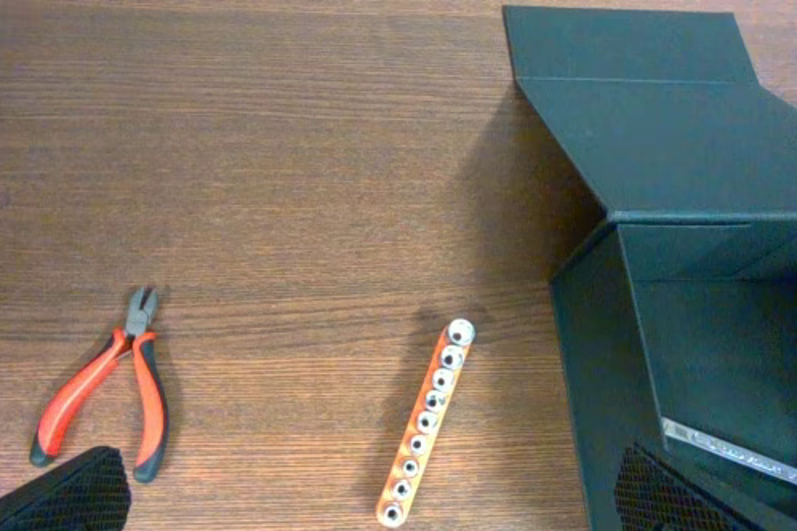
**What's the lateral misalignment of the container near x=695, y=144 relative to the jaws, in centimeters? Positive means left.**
-20.5

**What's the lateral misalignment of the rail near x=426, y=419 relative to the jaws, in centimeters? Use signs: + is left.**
-2.8

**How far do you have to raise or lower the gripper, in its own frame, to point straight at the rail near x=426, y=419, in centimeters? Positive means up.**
-12.1

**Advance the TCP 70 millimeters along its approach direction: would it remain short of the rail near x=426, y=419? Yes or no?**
Yes.

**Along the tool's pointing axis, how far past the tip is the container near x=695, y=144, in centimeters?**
26.8

